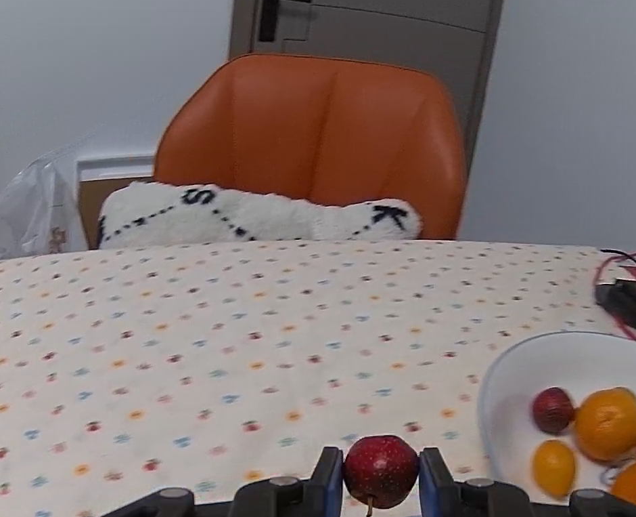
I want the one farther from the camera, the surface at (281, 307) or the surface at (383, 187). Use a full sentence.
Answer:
Comparing the surface at (281, 307) with the surface at (383, 187), the object at greater depth is the surface at (383, 187).
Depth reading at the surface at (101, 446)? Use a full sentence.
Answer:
The distance between the lens and the surface at (101, 446) is 229 millimetres.
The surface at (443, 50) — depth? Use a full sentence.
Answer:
Seen from the camera, the surface at (443, 50) lies at a depth of 1578 millimetres.
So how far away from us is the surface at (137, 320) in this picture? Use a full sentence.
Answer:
The camera sees the surface at (137, 320) at a depth of 336 millimetres.
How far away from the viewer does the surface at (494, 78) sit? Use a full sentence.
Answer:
Relative to the camera, the surface at (494, 78) sits at a depth of 1595 millimetres.
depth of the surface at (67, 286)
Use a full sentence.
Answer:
Relative to the camera, the surface at (67, 286) sits at a depth of 374 millimetres.
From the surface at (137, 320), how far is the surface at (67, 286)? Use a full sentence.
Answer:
The surface at (137, 320) and the surface at (67, 286) are 89 millimetres apart.
